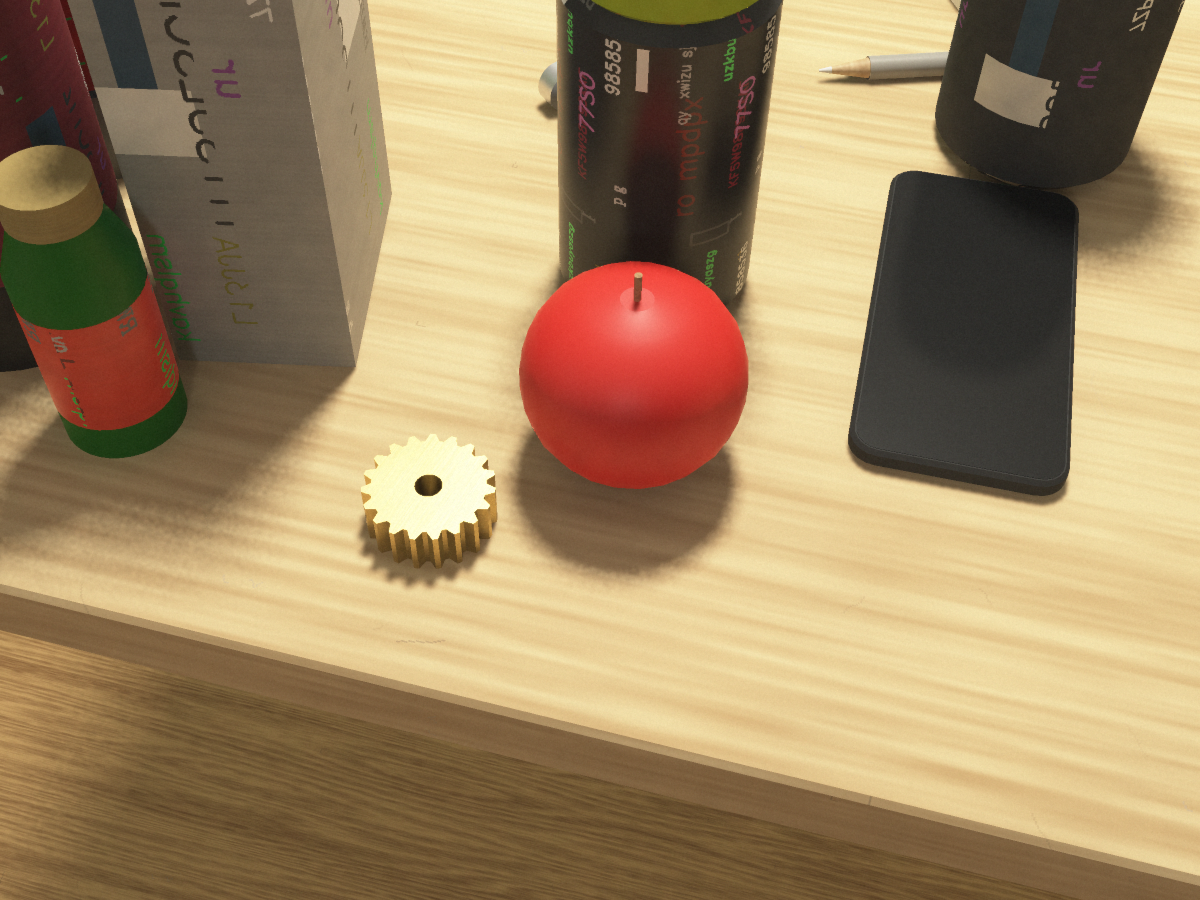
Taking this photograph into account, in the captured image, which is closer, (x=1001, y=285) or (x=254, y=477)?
(x=254, y=477)

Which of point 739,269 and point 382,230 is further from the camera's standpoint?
point 382,230

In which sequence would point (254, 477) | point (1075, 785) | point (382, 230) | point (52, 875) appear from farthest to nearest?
1. point (52, 875)
2. point (382, 230)
3. point (254, 477)
4. point (1075, 785)

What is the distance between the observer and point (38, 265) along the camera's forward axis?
42.6 centimetres

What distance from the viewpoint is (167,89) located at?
0.425 meters

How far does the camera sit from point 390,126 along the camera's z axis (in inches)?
23.86

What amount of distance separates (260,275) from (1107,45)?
31.8 cm

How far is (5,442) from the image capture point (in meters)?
0.492

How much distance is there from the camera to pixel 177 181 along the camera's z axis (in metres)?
0.452

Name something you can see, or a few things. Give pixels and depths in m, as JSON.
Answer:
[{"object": "phone", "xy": [971, 335], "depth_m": 0.520}, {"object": "gear", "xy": [430, 501], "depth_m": 0.458}]

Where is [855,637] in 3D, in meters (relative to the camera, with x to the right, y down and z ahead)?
(0.080, 0.059, 0.447)

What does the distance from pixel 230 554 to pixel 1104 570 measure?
285 millimetres

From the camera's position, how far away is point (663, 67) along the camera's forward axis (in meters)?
0.437

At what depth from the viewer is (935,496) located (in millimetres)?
483

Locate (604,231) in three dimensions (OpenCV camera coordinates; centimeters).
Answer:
(0.2, -7.6, 49.6)

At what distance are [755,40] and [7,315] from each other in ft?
0.890

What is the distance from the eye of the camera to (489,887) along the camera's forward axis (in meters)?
1.110

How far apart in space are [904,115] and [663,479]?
248 millimetres
